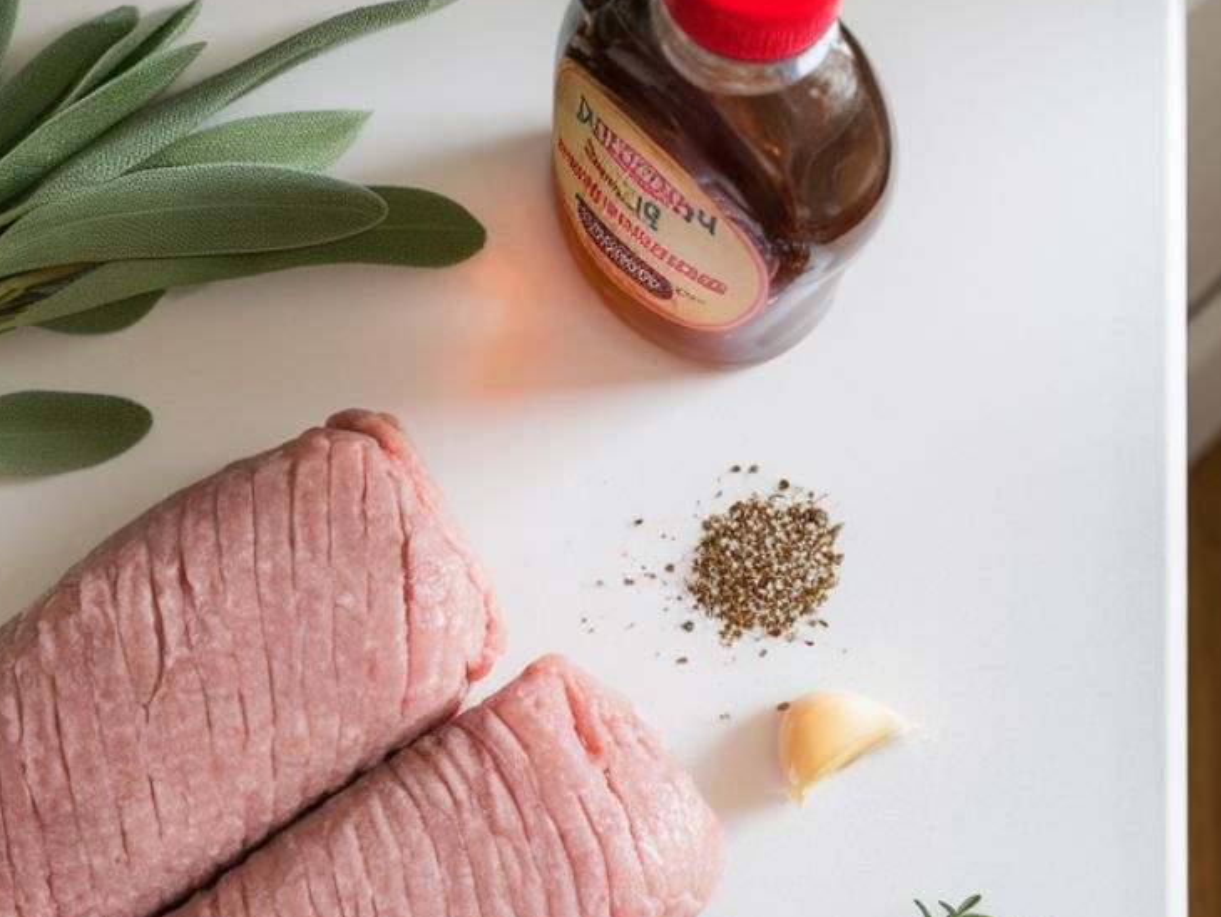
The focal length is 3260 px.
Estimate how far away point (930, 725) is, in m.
0.61
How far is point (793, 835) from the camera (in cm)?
61.0
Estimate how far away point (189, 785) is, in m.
0.59
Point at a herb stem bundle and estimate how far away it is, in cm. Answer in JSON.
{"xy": [35, 231], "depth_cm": 60.2}
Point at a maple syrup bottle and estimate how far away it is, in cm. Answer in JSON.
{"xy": [723, 121], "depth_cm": 55.3}
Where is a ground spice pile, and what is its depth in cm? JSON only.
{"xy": [765, 564], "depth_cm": 61.3}
